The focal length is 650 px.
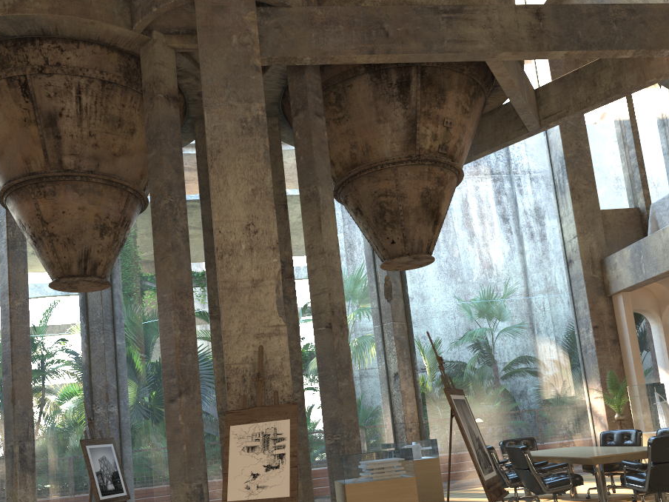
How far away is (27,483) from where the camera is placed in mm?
9478

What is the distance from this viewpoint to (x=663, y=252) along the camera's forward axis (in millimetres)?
10927

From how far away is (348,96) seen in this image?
366 inches

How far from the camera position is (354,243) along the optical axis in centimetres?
5063

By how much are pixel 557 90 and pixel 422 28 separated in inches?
127

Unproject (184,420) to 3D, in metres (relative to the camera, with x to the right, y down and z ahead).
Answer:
(-1.72, 1.92, 7.23)

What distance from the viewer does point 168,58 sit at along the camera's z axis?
862 centimetres

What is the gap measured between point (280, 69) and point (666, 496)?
25.4ft

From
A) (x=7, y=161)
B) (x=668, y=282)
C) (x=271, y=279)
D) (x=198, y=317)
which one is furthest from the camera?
(x=198, y=317)

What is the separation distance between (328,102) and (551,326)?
47.3 meters

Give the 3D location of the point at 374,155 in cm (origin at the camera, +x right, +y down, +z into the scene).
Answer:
(56, -130, 936)

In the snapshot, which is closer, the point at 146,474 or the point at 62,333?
the point at 146,474

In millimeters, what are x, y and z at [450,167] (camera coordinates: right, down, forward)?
(1662, -1174, 9639)

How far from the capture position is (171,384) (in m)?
7.41

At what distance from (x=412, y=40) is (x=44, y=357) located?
121ft

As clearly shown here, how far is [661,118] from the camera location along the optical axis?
49837 mm

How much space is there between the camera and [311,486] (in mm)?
9485

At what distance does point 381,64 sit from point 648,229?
628 cm

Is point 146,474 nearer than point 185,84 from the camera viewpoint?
No

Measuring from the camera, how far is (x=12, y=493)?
369 inches

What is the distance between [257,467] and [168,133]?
4.59 m

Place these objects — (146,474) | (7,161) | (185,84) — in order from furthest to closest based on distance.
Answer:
(146,474) → (185,84) → (7,161)
